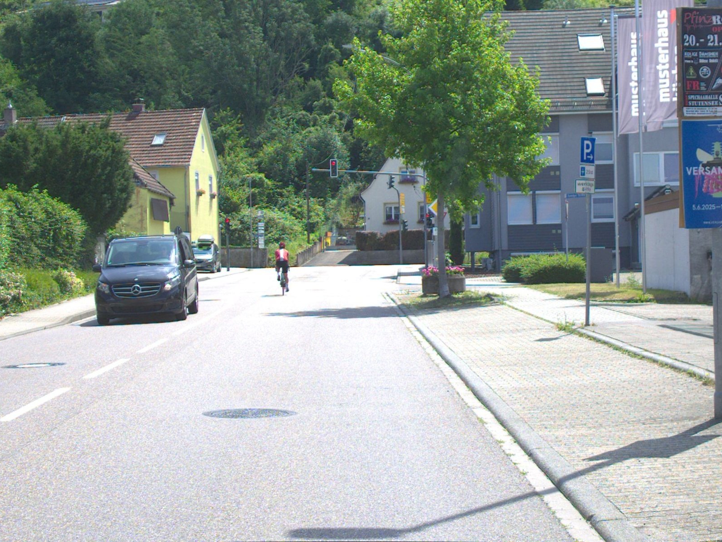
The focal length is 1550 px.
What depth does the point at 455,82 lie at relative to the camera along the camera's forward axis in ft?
118

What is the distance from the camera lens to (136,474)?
1028 centimetres

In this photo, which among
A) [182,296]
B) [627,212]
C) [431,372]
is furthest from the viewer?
[627,212]

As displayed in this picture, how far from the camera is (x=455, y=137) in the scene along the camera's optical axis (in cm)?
3628

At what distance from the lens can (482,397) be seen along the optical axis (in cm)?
1583

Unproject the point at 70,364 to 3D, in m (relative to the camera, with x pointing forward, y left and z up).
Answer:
(20.18, 3.80, -1.21)

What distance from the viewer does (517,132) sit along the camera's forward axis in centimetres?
3621

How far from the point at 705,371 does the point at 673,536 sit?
821 centimetres

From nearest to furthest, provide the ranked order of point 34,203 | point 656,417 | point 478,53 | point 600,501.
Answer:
point 600,501, point 656,417, point 478,53, point 34,203

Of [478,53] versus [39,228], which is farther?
[39,228]

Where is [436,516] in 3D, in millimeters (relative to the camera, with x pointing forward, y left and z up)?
(8773, -428, -1383)

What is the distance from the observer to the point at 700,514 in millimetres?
8510

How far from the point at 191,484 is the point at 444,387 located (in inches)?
280

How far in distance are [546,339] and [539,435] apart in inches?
428

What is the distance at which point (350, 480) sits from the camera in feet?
33.0

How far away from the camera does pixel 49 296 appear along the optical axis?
127 feet

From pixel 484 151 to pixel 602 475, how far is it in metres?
27.5

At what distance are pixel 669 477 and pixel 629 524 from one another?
1610 millimetres

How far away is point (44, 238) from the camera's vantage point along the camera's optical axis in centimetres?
4551

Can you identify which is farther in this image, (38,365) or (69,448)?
(38,365)

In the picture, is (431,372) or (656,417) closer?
(656,417)

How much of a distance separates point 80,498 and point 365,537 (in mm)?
2031

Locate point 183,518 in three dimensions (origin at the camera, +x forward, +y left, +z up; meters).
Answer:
(8.72, 1.00, -1.39)
